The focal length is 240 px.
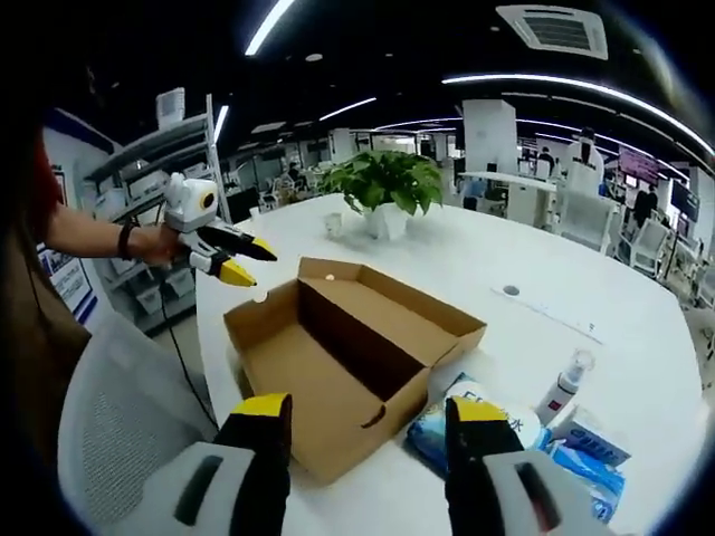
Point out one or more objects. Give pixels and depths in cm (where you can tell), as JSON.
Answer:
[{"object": "wipes pack", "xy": [438, 422], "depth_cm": 19.5}, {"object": "grey mesh chair", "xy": [112, 430]}, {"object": "box", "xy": [303, 373], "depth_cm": 33.2}, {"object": "small spray bottle", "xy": [562, 382]}, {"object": "blue packet", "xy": [587, 467]}, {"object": "potted plant", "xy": [384, 184], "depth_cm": 64.8}]

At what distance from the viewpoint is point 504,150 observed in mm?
3803

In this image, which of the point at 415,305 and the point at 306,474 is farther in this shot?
the point at 415,305

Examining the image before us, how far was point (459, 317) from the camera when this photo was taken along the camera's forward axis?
35.2cm

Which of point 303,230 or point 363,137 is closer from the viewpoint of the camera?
point 303,230

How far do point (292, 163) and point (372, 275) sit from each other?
6167 mm

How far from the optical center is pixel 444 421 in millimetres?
193

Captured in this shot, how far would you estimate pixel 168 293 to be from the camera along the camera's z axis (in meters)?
1.825

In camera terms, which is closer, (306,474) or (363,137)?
(306,474)

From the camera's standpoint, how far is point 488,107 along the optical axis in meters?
3.476

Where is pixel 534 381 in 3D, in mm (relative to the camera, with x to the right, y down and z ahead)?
(244, 137, 263)

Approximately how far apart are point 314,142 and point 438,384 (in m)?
6.635

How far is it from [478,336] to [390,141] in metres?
6.552

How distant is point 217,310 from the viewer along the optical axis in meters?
0.509

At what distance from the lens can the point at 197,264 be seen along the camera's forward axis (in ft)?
0.792

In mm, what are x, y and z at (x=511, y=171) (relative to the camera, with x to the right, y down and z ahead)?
(3073, -2516, 3930)

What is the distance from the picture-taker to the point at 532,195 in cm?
228.7

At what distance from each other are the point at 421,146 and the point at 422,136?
0.319 meters
